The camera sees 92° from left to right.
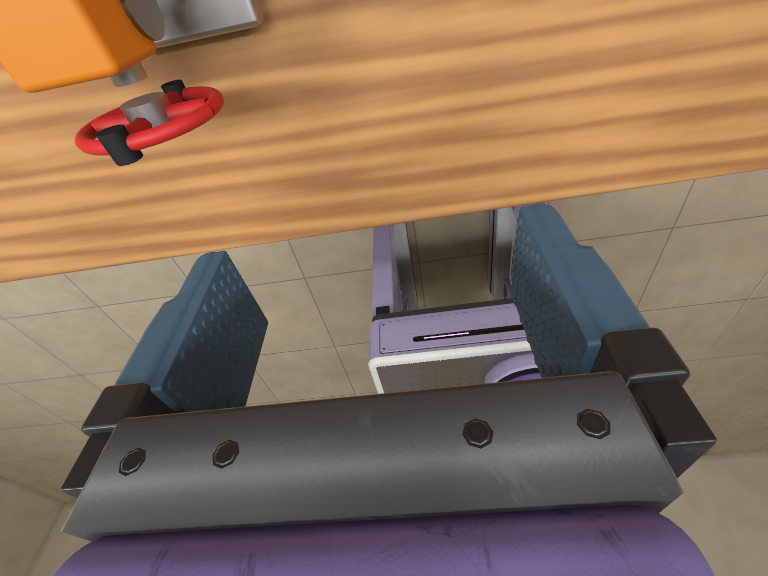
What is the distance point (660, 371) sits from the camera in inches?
2.65

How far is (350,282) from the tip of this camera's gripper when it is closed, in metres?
1.84

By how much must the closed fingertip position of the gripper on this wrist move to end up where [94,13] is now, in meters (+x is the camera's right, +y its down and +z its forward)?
(-0.240, -0.224, 0.180)

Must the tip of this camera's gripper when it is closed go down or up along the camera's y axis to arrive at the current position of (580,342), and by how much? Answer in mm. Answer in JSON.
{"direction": "down", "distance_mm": 17}

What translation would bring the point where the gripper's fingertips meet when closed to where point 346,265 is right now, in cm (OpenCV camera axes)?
(-18.8, -10.8, 174.9)

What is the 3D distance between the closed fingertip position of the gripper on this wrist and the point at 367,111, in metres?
0.54

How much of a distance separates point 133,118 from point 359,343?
6.547 ft

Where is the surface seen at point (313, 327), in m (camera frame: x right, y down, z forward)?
(-0.422, 0.236, 2.220)

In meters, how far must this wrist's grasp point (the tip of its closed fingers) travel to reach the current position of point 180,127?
0.37

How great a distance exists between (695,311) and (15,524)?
6398mm

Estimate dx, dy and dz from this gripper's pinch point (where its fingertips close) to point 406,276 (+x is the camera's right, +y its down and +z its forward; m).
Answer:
(0.104, -0.046, 1.536)

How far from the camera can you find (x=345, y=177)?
677mm

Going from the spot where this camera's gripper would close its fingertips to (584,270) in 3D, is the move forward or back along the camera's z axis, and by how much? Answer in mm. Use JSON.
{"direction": "back", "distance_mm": 42}

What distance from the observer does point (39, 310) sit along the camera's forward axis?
2.09 metres

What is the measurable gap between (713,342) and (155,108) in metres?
3.12

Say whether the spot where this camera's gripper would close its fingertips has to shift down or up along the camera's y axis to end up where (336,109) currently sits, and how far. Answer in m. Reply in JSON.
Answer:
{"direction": "up", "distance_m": 0.281}

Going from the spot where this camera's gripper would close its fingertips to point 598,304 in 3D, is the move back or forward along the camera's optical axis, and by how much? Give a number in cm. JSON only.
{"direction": "back", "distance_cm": 5.0}

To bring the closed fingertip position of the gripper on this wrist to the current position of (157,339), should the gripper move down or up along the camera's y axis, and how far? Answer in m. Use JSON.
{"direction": "down", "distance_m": 0.019}

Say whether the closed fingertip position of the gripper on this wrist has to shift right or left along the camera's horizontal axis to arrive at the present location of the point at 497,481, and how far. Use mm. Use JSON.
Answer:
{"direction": "right", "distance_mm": 19}

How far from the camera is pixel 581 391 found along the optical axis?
6.2 centimetres
